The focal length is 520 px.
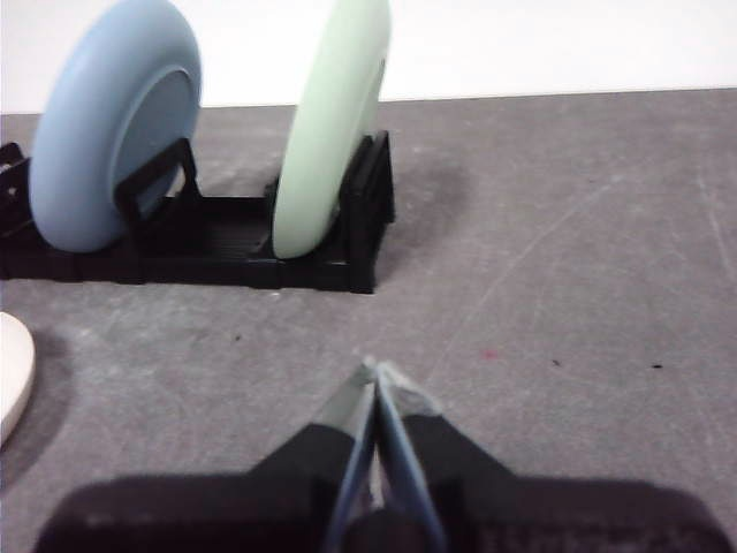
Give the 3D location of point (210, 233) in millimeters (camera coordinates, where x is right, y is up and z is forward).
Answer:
(-146, 36, 452)

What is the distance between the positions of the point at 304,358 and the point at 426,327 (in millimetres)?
79

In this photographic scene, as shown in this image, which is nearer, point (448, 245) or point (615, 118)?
point (448, 245)

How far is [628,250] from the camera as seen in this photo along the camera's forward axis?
0.385 m

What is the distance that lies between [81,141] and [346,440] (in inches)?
11.73

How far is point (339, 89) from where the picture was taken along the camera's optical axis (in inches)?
11.09

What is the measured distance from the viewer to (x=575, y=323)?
12.74 inches

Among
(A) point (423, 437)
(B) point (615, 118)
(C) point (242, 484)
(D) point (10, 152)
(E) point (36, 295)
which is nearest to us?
(C) point (242, 484)

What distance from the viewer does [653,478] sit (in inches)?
9.18

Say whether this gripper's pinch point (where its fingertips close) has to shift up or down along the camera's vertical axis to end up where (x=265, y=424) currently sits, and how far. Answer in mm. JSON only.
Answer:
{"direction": "down", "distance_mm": 54}

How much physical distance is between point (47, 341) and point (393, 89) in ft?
1.843

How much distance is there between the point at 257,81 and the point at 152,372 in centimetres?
58.2

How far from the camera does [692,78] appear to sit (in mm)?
678

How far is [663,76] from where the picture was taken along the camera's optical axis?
0.682 meters

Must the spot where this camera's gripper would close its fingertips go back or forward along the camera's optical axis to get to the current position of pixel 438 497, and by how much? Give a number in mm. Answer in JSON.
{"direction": "back", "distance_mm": 64}

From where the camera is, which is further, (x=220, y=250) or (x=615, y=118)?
(x=615, y=118)

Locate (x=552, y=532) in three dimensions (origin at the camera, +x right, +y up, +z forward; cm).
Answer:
(1.8, -2.6, 5.3)

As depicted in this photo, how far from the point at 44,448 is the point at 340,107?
0.792 ft

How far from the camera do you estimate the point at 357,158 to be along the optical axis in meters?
0.354

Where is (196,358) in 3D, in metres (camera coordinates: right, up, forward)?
(-0.113, -0.052, 0.325)

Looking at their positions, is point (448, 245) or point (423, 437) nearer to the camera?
point (423, 437)

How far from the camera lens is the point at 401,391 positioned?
0.113 m

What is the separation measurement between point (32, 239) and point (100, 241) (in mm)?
110

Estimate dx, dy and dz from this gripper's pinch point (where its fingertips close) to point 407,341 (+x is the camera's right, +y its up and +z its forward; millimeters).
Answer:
(18, -16, 189)

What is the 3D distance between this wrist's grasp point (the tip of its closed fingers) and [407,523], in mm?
50

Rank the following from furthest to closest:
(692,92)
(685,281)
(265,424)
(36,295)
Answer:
(692,92) → (36,295) → (685,281) → (265,424)

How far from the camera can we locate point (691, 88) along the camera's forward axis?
2.250 feet
